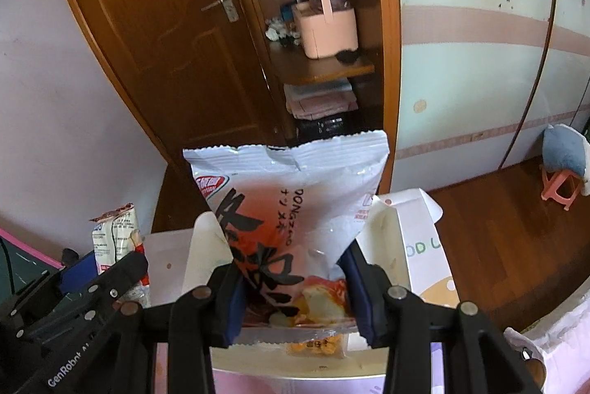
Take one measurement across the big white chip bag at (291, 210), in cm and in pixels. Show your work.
Physical span ≈ 5.5 cm
Opposite edges: (285, 146), (300, 292)
Apparent span = √((300 - 285)² + (292 - 146)²) = 147 px
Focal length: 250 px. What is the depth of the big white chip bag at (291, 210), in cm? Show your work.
Depth = focal length × physical span / apparent span = 250 × 5.5 / 147 = 9.4 cm
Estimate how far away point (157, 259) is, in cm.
45.5
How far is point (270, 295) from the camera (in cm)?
9.0
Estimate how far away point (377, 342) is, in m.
0.065
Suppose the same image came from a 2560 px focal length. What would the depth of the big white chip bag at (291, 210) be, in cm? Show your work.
Depth = focal length × physical span / apparent span = 2560 × 5.5 / 147 = 95.8 cm
